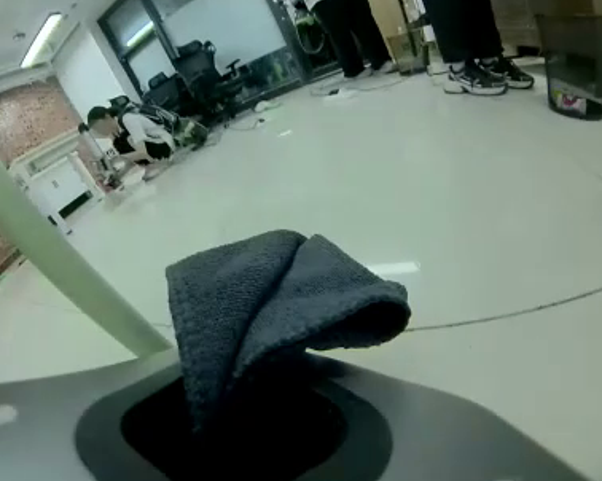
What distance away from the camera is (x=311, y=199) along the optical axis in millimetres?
536

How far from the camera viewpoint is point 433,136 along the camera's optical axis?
1.933ft

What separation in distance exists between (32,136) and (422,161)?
15.819ft

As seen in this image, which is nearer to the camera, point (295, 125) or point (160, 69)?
point (295, 125)

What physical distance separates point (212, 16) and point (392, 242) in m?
3.740

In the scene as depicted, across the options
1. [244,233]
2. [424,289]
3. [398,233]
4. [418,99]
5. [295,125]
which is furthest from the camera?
[295,125]

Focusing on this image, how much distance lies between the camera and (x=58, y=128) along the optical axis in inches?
97.28

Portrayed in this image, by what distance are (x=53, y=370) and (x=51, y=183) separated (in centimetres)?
367.3

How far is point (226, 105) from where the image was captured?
2.528 metres

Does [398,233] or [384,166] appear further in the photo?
[384,166]

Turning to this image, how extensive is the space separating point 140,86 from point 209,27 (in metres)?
1.497

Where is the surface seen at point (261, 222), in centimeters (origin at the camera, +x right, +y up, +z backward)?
(-8.5, 4.1, -52.7)

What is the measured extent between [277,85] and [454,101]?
2859mm

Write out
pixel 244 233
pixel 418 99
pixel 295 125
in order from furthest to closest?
pixel 295 125 > pixel 418 99 > pixel 244 233

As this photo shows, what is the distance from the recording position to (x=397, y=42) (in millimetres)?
1248

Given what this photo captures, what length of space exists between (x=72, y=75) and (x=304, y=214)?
16.457 ft

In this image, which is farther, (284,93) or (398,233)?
(284,93)

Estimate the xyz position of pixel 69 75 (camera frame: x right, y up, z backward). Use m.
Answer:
(-3.785, 2.876, -2.355)

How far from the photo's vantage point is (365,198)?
1.559ft

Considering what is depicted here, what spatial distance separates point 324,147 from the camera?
774 millimetres

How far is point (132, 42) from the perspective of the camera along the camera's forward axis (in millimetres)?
2402

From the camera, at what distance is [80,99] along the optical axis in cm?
264.9

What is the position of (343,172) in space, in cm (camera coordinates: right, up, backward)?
(10.7, 16.5, -58.9)
